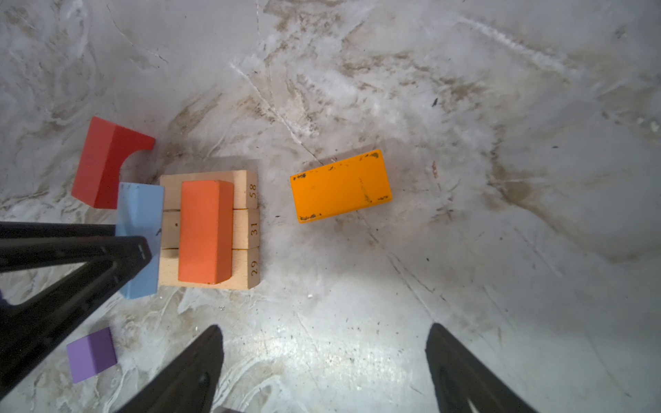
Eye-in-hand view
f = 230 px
* **width of the yellow-orange block at (x=340, y=186) in scene:** 2.9 cm
* **est. length of the yellow-orange block at (x=340, y=186):** 5.7 cm
* **front-most of the red block at (x=103, y=161), the orange-red block at (x=206, y=233):** the orange-red block
* **range to the yellow-orange block at (x=340, y=186):** 13.7 cm
